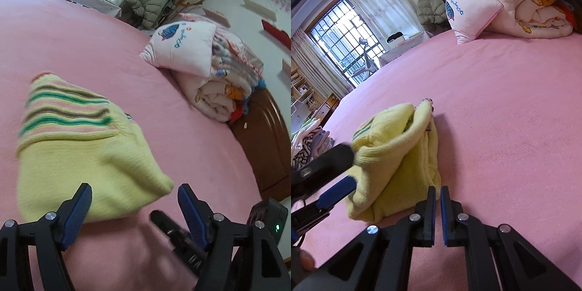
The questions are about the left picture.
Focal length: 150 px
lens-to-pink bed at pixel (59, 53) distance	294 mm
proximity winner the small yellow knit sweater at pixel (84, 157) vs the rolled quilt at pixel (221, 88)	The small yellow knit sweater
pixel (149, 67) depth	670 mm
depth to pixel (109, 159)	145 mm
camera-to-pink pillow at pixel (181, 46) distance	593 mm
pixel (73, 116) observed depth	155 mm
greater camera distance (pixel (2, 140), pixel (44, 51))	Pixel (44, 51)
pixel (247, 213)/pixel (208, 119) farther from lens	Pixel (208, 119)
